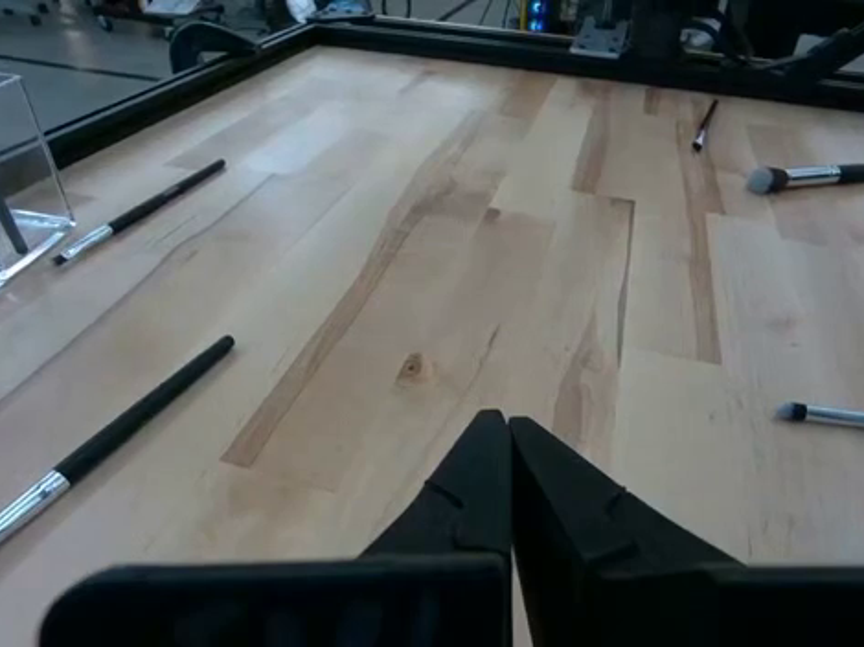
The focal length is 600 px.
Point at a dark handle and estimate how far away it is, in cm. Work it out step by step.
Pixel: (133, 419)
Edge pixels: (63, 475), (232, 342)
Size in the image = √((232 − 63)² + (475 − 342)²) = 215 px
Physical size ≈ 7.9 cm
Depth = focal length × physical size ÷ size in the image = 600 × 7.9 ÷ 215 = 22.0 cm
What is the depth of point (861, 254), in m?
0.344
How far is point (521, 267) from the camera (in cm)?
31.5
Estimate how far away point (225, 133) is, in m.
0.442
